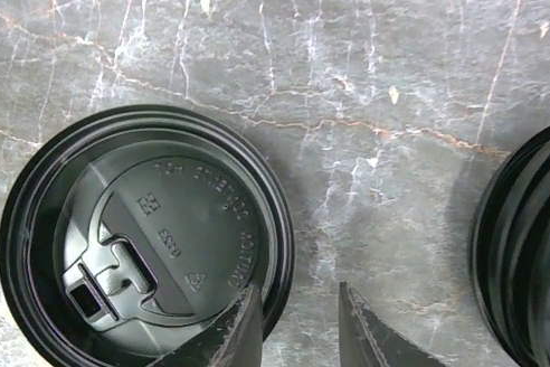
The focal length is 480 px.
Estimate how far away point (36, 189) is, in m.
0.152
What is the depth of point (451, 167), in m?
0.172
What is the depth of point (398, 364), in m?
0.087
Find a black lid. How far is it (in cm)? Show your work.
Pixel: (148, 219)
Endpoints: (2, 280), (282, 193)
Size in pixels = sqrt((282 - 2)^2 + (280 - 193)^2) = 293 px
Real size: about 9.2 cm
Distance from the camera = focal length * real size / size in pixels = 480 * 9.2 / 293 = 15.1 cm
